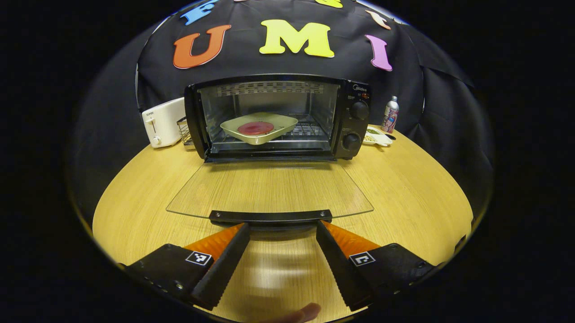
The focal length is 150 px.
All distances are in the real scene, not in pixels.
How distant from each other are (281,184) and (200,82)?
9.40 inches

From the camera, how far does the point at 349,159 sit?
11.59 inches

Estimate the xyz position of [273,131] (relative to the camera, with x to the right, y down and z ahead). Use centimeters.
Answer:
(-2.3, -7.3, 27.5)

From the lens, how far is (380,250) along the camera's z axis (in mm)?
64

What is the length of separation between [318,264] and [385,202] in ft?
0.52

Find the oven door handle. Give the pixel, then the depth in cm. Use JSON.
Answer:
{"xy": [270, 216], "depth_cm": 14.4}

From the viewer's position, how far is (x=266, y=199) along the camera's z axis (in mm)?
206

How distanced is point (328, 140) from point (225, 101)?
27.3cm

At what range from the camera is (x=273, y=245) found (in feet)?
0.48

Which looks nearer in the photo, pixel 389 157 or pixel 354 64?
pixel 389 157

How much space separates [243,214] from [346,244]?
11.0 centimetres

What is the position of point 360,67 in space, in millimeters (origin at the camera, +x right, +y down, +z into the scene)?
(350, -514, 449)

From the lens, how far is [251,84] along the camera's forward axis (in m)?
0.19

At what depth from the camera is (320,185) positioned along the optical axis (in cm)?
23.5

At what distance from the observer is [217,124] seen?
28.1 centimetres

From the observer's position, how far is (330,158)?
0.877ft

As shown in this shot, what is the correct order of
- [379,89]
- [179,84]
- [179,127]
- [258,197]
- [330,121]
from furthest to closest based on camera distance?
[379,89] > [179,84] > [179,127] > [330,121] > [258,197]

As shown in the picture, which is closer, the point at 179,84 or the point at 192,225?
the point at 192,225
